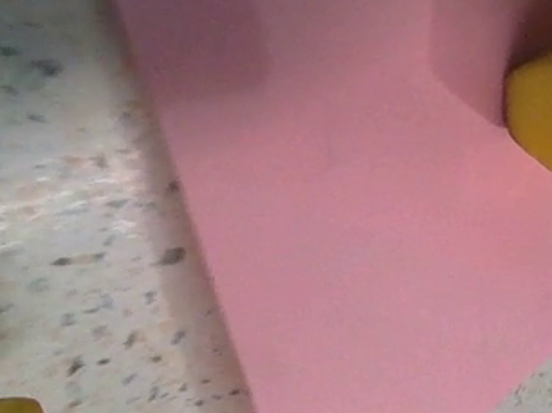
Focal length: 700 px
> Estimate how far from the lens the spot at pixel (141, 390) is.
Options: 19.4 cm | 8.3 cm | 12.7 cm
12.7 cm
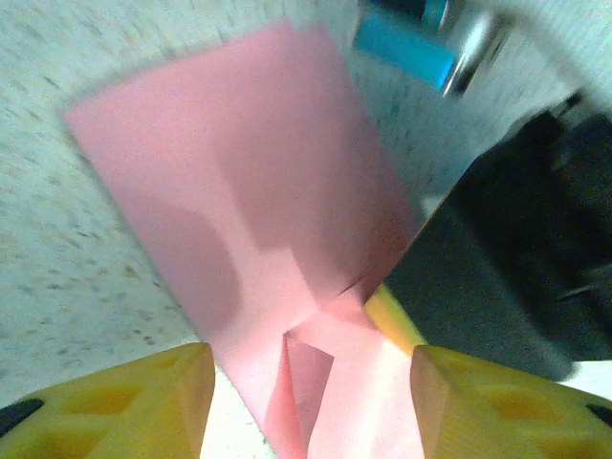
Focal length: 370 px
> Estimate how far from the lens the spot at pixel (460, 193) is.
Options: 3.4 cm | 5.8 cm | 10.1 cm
10.1 cm
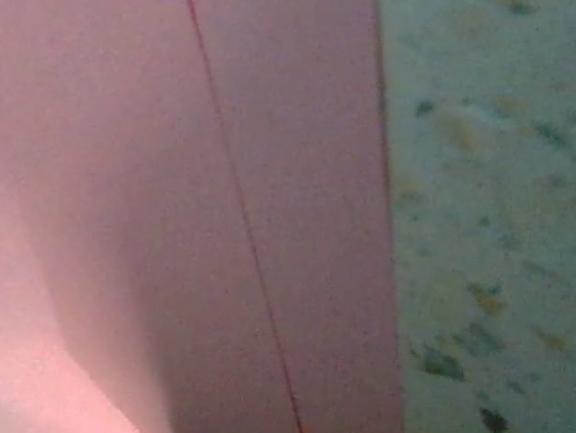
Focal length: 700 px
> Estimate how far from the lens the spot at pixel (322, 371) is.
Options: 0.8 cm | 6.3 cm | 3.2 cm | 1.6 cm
6.3 cm
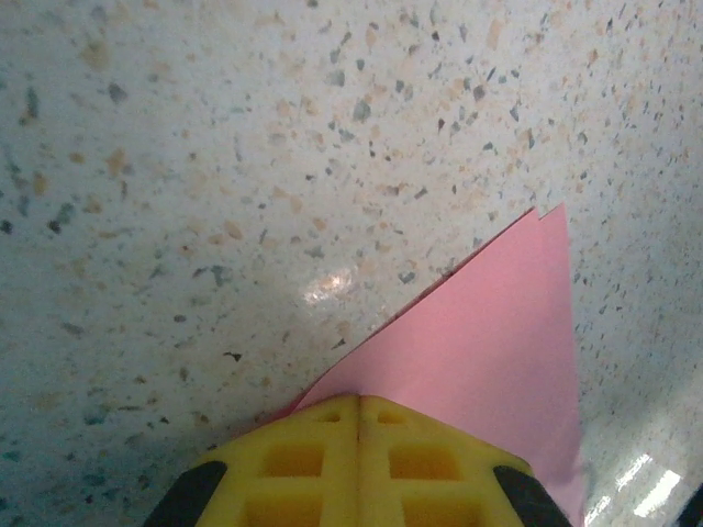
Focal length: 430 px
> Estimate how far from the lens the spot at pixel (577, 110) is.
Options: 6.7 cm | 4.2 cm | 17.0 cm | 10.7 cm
10.7 cm
